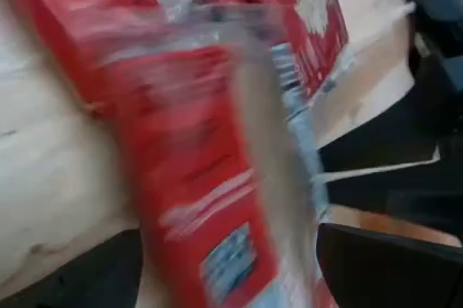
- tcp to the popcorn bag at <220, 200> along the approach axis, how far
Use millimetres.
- 21 mm
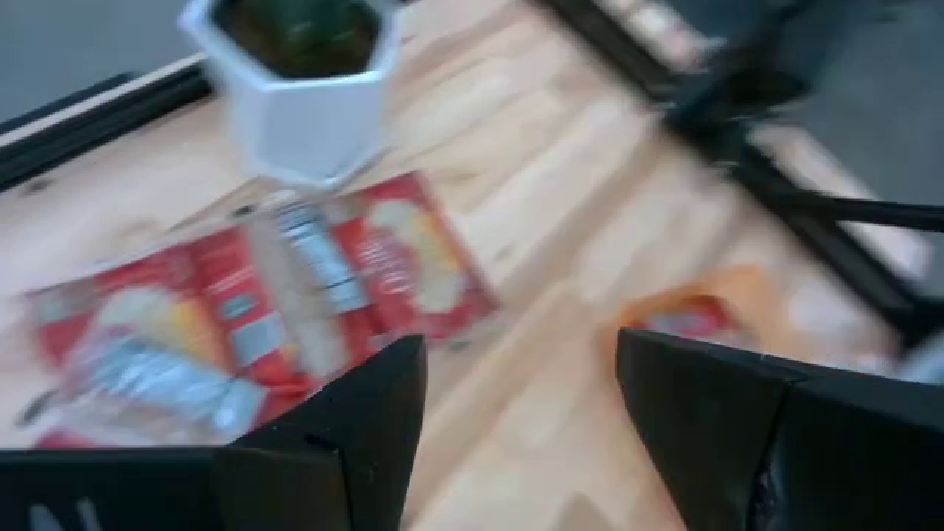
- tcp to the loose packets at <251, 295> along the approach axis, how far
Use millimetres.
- 256 mm
